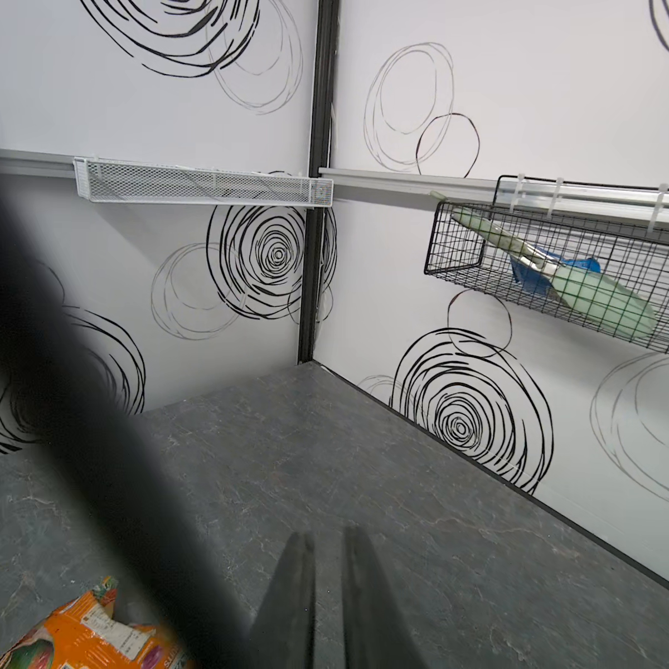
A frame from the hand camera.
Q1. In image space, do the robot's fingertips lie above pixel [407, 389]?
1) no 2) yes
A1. 1

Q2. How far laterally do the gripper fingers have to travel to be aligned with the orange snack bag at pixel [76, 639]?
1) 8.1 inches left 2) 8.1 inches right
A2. 1

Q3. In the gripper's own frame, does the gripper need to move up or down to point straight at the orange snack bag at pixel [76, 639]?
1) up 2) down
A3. 2

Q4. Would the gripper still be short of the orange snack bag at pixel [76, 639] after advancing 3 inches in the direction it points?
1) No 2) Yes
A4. 2

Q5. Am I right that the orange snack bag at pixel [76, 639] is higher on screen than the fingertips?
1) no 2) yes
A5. 1

